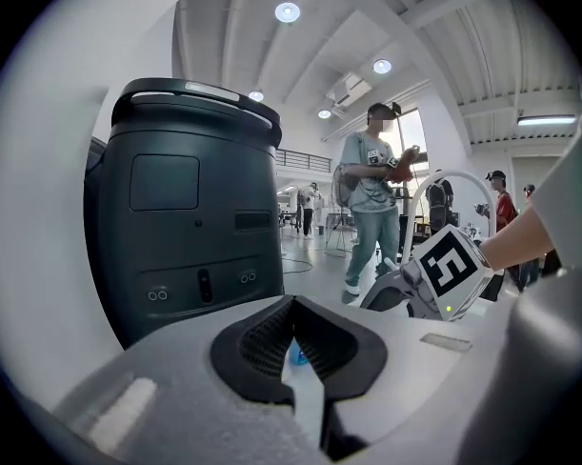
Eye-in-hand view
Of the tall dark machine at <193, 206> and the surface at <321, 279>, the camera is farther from the surface at <321, 279>.
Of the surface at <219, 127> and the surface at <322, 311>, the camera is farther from the surface at <219, 127>.
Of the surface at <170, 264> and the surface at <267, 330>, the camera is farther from the surface at <170, 264>.
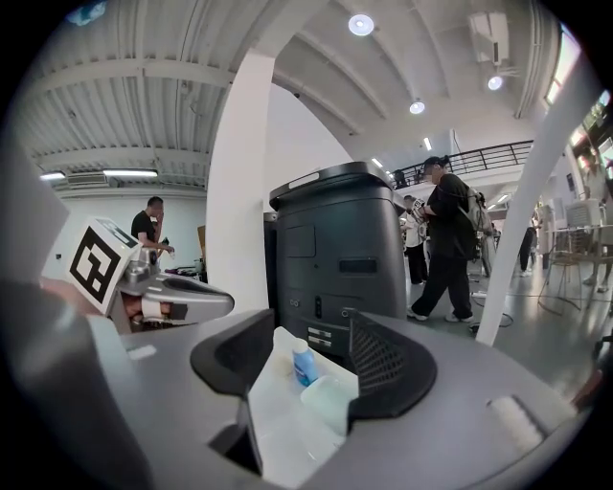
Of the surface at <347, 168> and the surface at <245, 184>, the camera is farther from the surface at <245, 184>.
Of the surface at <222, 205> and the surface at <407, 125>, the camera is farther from the surface at <407, 125>.
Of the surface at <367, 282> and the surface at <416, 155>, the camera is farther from the surface at <416, 155>.
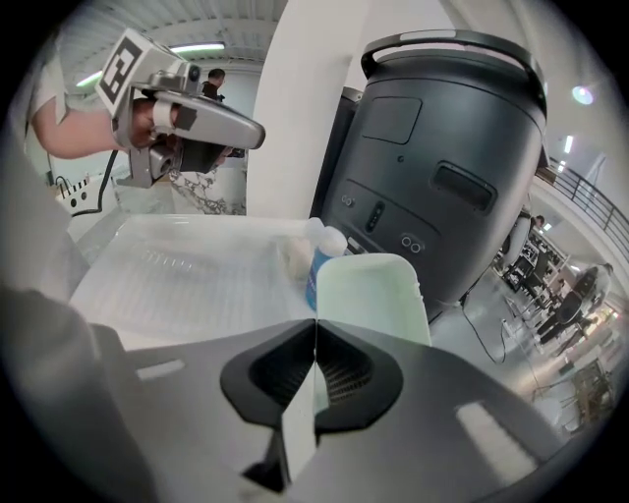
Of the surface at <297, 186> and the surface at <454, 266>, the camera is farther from the surface at <297, 186>.
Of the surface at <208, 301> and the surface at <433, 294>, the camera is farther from the surface at <433, 294>.
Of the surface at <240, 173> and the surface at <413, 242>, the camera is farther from the surface at <240, 173>.
